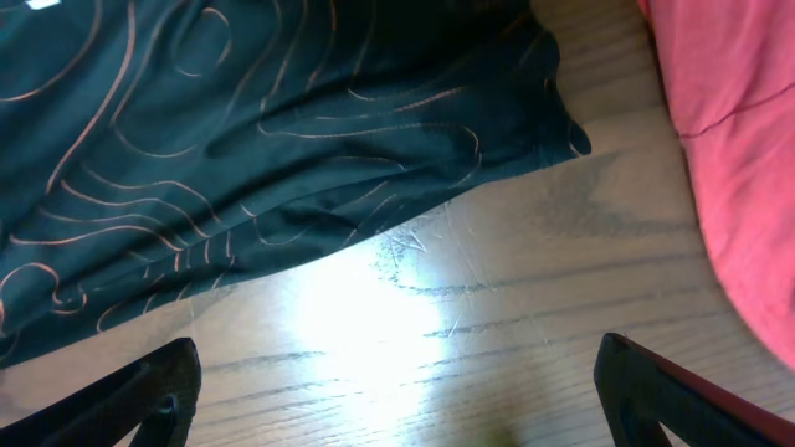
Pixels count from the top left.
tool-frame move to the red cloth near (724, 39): 129 mm to the right, 71 mm up, 101 mm forward
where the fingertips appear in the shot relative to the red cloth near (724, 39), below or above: below
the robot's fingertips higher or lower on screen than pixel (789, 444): higher
